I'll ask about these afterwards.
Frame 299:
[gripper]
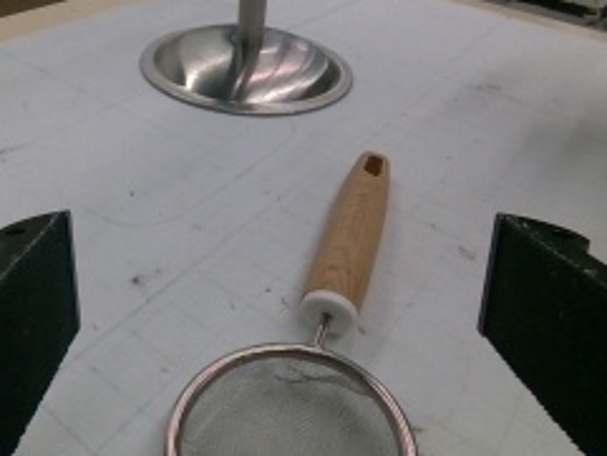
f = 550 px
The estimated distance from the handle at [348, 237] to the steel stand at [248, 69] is 18.8 cm.
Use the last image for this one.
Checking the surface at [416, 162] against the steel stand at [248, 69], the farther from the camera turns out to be the steel stand at [248, 69].
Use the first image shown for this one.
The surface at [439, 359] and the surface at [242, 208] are 10.9 cm apart.
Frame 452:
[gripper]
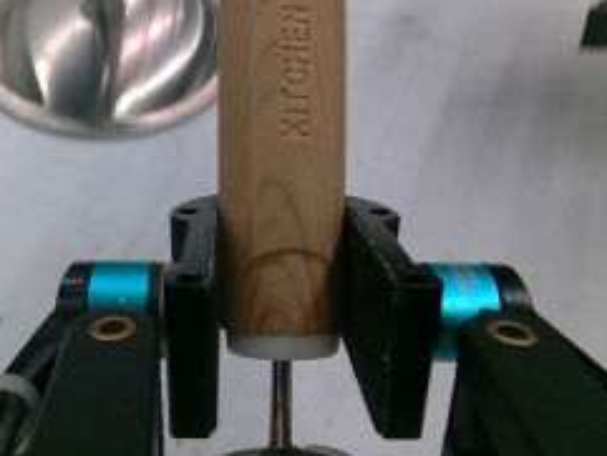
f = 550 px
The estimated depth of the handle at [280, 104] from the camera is 8.7 cm.
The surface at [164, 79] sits 27.7 cm from the camera.
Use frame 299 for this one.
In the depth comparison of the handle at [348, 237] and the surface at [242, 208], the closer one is the handle at [348, 237].
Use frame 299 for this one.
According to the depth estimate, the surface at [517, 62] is 46.5 cm from the camera.
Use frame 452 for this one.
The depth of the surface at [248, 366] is 21.6 cm.
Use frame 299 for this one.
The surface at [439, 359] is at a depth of 20.9 cm.
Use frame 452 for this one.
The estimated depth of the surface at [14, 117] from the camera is 25.1 cm.
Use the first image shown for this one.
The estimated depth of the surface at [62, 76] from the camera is 33.7 cm.
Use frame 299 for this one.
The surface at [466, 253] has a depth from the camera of 26.1 cm.
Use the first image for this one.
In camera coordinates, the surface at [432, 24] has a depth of 51.5 cm.
